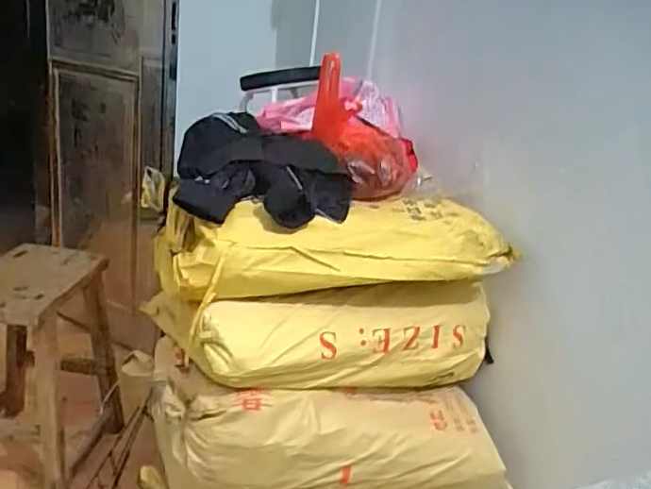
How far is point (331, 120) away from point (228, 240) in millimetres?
420

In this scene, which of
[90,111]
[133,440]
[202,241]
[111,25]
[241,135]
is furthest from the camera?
[90,111]

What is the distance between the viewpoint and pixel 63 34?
8.469ft

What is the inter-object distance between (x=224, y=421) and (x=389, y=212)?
1.650 feet

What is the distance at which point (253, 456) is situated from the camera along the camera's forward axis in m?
1.086

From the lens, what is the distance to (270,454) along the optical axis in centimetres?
109.3

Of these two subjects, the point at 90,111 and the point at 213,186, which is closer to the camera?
the point at 213,186

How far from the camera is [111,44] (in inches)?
84.18

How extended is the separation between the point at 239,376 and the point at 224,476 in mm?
192

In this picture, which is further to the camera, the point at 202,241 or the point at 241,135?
the point at 241,135

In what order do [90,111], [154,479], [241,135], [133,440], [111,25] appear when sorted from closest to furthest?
[241,135]
[154,479]
[133,440]
[111,25]
[90,111]

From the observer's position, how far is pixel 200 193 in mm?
1076

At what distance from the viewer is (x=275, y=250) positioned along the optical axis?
3.514 feet

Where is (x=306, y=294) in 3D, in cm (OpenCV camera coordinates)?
(-3.5, 9.0, 113.6)

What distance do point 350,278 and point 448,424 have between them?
39.4 centimetres

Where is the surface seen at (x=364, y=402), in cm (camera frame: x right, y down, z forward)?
(7.6, 30.7, 121.9)

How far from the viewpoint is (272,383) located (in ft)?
3.557

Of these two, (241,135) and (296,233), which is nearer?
(296,233)

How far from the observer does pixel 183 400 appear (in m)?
1.136

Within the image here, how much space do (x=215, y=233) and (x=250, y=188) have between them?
114mm

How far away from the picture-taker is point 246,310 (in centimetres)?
107.4

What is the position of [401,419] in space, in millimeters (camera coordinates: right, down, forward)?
(150, 345, 1237)

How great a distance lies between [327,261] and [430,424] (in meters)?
0.418
